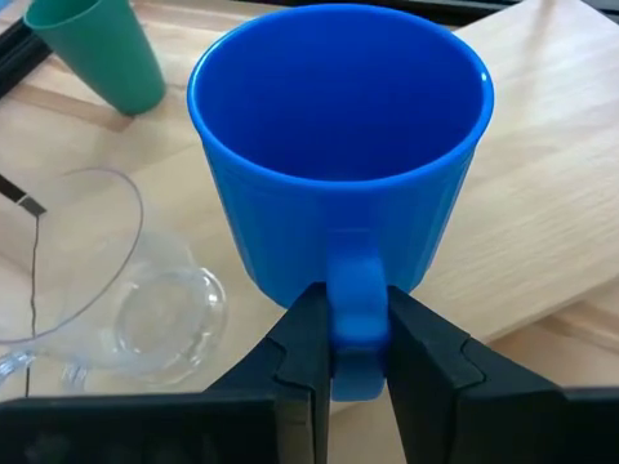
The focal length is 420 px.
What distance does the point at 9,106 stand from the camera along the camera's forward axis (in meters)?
0.47

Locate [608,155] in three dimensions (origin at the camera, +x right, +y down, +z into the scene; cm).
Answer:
(15.8, -4.1, 21.5)

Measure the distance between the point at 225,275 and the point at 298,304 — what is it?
0.489ft

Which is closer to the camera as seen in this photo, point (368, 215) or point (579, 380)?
point (368, 215)

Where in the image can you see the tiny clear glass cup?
(108,303)

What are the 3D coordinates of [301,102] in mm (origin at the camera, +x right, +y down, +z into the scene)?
(-3, -51, 165)

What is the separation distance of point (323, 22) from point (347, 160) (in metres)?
0.06

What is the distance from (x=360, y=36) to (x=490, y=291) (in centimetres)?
12.8

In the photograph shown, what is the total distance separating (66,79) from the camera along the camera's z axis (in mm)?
471

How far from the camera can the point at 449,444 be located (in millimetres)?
64

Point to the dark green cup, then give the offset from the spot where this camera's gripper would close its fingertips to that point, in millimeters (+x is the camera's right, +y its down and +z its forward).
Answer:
(101,53), offset (-183, -162, 233)

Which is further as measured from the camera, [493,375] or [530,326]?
[530,326]

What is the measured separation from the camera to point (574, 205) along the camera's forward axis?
0.674 ft

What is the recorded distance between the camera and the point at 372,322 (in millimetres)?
88

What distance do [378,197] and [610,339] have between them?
186mm

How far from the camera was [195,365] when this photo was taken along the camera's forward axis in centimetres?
21.2

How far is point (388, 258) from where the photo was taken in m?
0.12

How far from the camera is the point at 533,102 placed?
0.24 metres

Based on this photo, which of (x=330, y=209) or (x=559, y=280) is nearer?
(x=330, y=209)
